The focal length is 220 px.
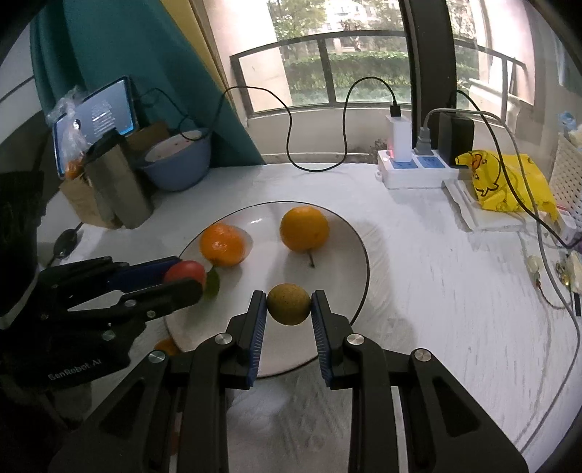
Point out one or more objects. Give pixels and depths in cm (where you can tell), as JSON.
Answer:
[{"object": "white plate", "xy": [342, 240], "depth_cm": 18.7}, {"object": "yellow-brown round fruit", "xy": [289, 304], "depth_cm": 11.3}, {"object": "phone", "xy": [95, 116]}, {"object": "blue basin", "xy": [178, 164], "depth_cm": 32.7}, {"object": "yellow bag", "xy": [498, 196]}]

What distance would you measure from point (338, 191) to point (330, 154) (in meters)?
1.619

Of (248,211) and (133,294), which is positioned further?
(248,211)

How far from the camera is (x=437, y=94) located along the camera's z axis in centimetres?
23.5

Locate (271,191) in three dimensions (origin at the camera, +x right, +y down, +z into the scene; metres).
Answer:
(-0.024, -0.065, 0.314)

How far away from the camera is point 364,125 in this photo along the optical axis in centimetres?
148.6

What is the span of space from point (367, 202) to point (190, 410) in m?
0.260

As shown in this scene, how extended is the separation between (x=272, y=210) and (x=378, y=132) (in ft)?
5.331

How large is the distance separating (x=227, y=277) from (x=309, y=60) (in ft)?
5.999

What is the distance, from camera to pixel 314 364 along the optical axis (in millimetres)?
139

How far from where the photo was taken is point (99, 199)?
28.6cm

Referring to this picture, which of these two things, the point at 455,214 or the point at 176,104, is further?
the point at 176,104

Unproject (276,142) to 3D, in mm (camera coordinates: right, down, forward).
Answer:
(-100, -847, 1864)

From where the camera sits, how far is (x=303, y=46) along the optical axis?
1255 millimetres

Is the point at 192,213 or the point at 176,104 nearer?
the point at 192,213

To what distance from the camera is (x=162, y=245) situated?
10.93 inches

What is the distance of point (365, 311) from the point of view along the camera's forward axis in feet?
0.520

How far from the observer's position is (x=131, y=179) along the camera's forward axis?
29.0cm
